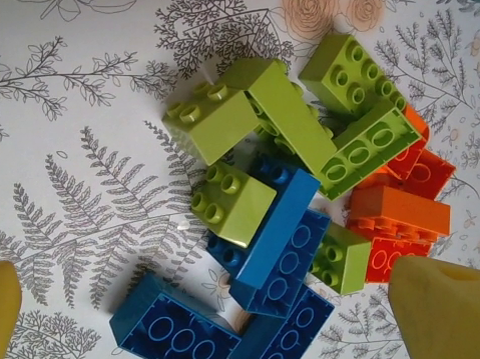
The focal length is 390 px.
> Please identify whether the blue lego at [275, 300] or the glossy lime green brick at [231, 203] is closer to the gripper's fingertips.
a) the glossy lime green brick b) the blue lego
a
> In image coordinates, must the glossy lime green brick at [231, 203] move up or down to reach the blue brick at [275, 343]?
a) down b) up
a
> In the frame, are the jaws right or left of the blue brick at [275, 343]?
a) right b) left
b
